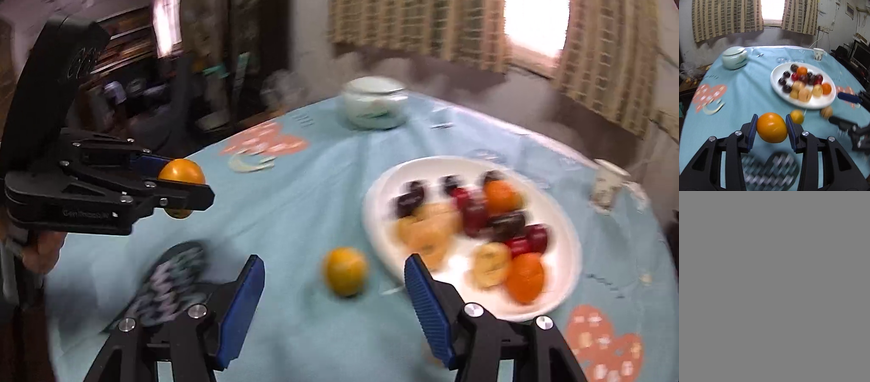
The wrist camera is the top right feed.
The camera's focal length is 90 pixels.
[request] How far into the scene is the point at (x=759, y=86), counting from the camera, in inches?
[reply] 12.2in.
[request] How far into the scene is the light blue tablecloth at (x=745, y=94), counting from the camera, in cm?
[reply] 28.6cm.
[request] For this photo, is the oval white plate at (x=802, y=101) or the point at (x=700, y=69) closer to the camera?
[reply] The oval white plate at (x=802, y=101).
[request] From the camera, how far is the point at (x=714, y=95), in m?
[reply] 0.266m.
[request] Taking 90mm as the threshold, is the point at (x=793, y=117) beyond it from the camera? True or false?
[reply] True.
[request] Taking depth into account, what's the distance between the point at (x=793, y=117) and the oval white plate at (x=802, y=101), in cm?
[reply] 7.1cm.
